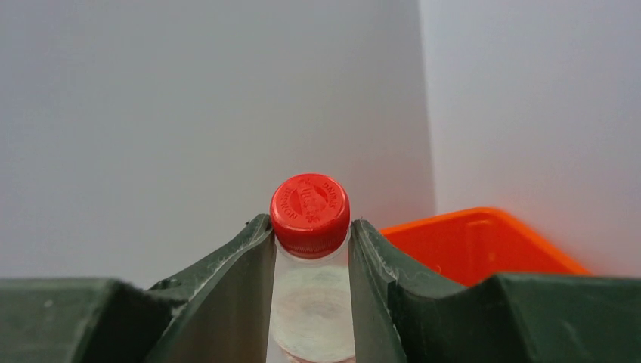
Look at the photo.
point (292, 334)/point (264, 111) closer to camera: point (292, 334)
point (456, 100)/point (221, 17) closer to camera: point (221, 17)
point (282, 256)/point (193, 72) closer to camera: point (282, 256)
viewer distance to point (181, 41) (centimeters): 52.7
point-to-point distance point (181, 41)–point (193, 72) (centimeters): 5.0
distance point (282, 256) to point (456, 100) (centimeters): 57.7
